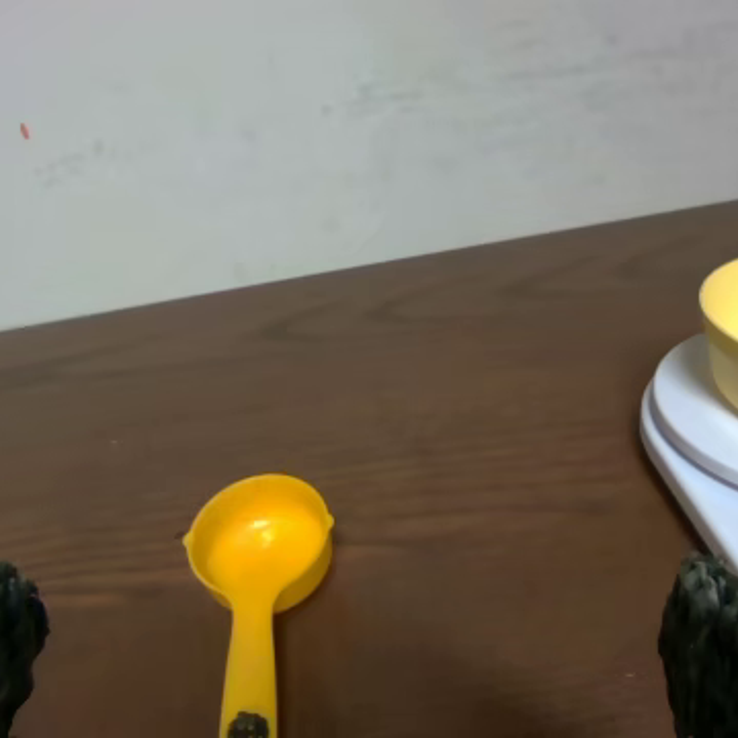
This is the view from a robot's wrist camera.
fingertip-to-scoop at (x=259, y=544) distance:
0.23m
